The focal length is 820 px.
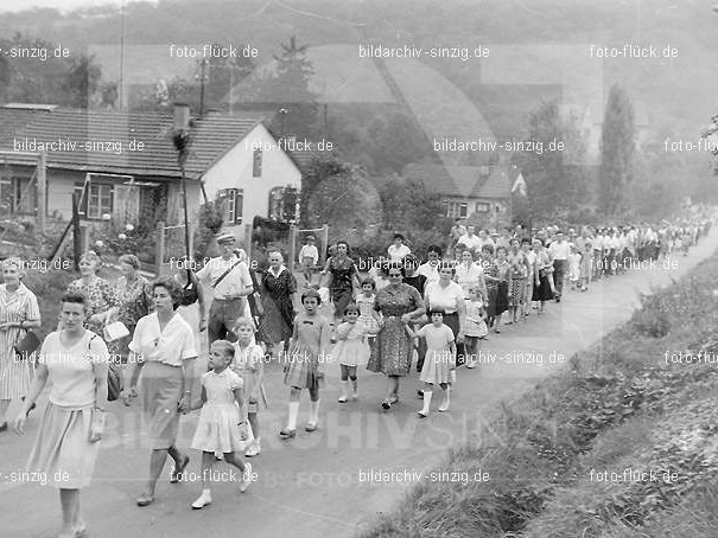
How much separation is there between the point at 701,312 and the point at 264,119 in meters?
19.9

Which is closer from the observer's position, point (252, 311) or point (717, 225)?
point (252, 311)

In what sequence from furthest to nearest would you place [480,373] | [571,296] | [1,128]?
1. [1,128]
2. [571,296]
3. [480,373]

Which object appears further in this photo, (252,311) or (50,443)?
(252,311)

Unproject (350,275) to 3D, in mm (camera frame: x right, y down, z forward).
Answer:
(-125, 97, 12172)

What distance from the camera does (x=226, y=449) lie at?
6608 mm

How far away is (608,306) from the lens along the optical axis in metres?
18.9

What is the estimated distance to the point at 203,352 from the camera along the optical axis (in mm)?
11994

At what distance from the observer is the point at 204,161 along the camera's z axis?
85.9 feet

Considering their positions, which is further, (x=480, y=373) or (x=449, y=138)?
(x=449, y=138)

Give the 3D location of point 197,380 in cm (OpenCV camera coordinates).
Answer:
(-146, 101, 733)

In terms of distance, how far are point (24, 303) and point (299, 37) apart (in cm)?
6553

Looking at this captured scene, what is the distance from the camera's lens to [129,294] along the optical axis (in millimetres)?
9293

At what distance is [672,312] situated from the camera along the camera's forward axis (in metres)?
14.9

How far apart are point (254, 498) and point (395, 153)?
46542 mm

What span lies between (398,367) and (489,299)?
4.63 metres

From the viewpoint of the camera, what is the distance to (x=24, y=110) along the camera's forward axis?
1314 inches

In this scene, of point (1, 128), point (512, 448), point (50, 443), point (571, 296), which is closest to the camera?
point (50, 443)

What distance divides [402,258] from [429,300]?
2175mm

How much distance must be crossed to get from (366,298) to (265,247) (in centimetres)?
1370

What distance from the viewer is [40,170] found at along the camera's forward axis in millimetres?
16503

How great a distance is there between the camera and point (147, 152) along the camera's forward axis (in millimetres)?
26762

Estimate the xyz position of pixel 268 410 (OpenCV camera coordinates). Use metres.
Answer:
(-1.04, 1.63, 9.37)
